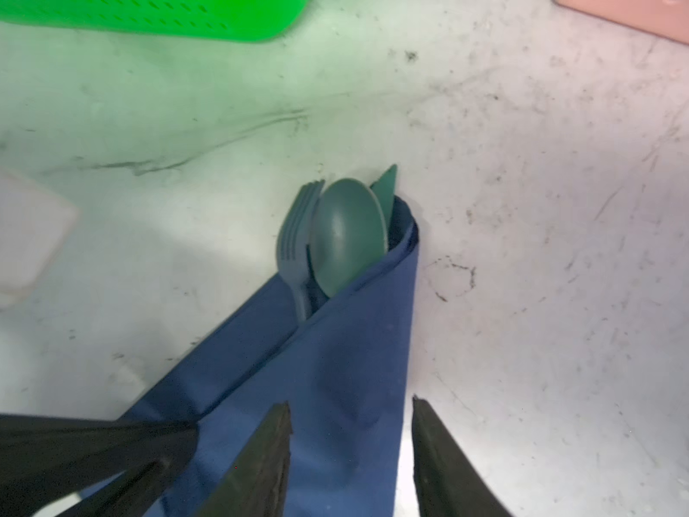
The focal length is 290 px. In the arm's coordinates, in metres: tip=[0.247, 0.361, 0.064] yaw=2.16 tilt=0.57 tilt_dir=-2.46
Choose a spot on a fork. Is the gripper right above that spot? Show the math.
Fork: pixel (293, 238)
Going straight down, the gripper lands at: (348, 379)
Offset right in the image ~ -0.024 m
Offset up in the image ~ 0.059 m
Image right, in the arm's axes = (cos(yaw), sin(yaw)) = (cos(2.16), sin(2.16)) = (-0.556, 0.831)
Image up, in the arm's axes = (-sin(yaw), cos(yaw)) = (-0.831, -0.556)
Move = offset right * image right + offset up * image up = -0.024 * (-0.556, 0.831) + 0.059 * (-0.831, -0.556) = (-0.036, -0.053) m
New position = tip + move = (0.247, 0.361) + (-0.036, -0.053) = (0.211, 0.308) m
Distance to move = sqrt((-0.036)**2 + (-0.053)**2) = 0.064 m
Lined up (within 0.02 m)? 0.064 >= 0.02, so no
